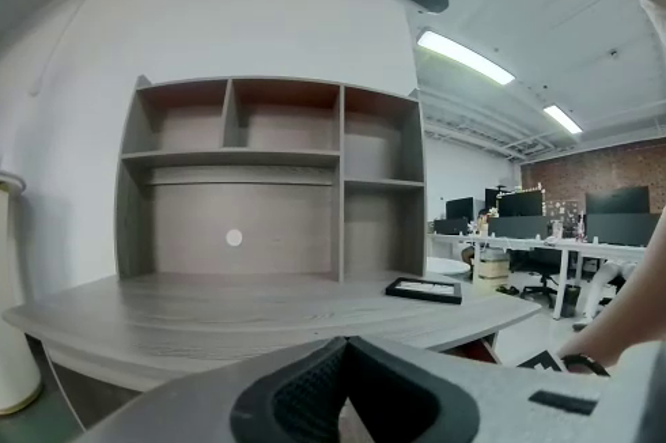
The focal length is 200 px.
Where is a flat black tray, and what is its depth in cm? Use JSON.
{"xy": [423, 288], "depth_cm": 41.9}
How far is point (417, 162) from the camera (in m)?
0.598
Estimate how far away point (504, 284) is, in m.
2.403
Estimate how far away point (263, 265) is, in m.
0.606
